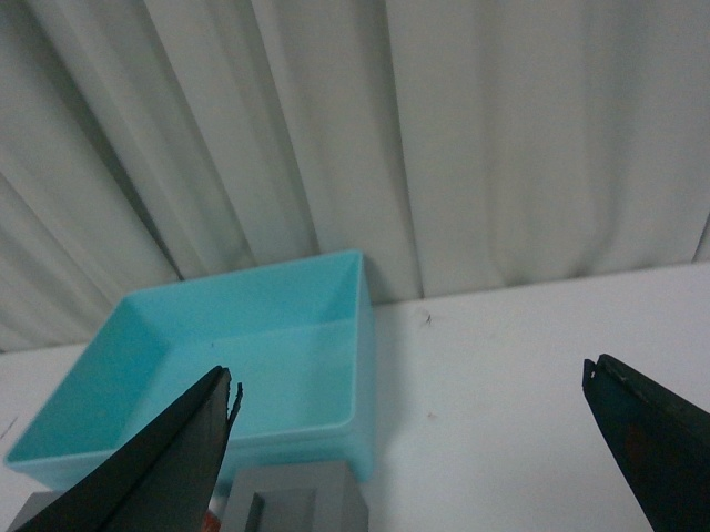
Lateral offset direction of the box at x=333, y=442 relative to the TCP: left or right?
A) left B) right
A
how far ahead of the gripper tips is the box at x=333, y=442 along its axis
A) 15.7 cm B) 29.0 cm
A
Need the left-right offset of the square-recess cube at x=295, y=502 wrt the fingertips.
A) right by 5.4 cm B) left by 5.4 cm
B
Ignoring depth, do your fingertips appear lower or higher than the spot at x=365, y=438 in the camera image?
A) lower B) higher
B
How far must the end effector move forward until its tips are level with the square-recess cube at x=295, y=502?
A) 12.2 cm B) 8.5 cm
A
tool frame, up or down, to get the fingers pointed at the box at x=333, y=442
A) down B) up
A
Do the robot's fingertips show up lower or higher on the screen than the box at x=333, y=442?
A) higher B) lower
A
